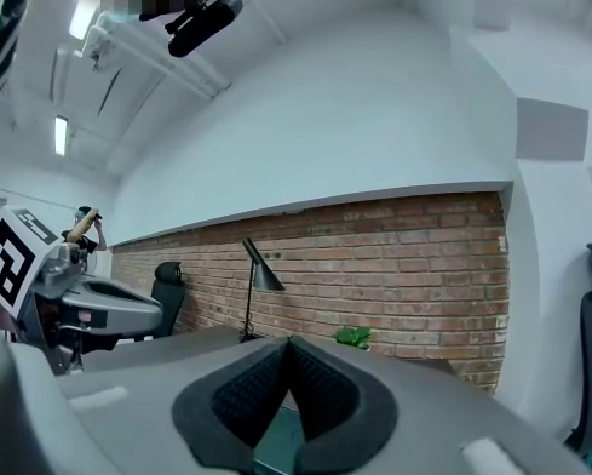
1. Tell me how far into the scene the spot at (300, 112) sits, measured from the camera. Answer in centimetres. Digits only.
94.3
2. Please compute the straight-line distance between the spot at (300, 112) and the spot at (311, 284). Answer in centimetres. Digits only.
95.2
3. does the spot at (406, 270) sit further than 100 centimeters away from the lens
nope
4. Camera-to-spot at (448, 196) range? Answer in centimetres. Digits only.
66.1
